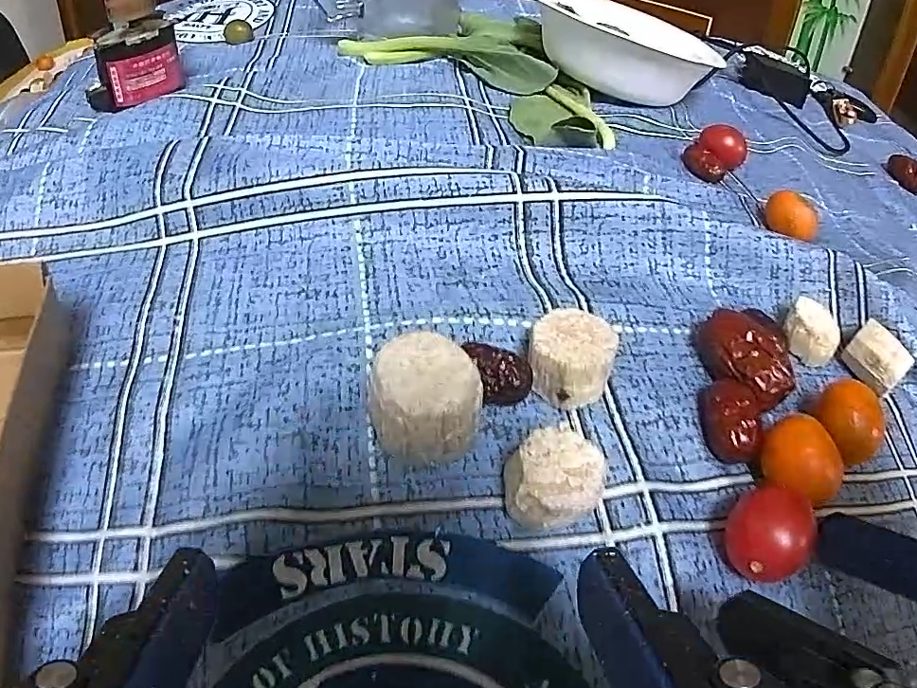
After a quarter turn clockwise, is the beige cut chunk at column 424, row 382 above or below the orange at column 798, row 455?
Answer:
above
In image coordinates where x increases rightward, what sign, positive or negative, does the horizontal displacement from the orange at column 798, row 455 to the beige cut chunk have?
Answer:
negative
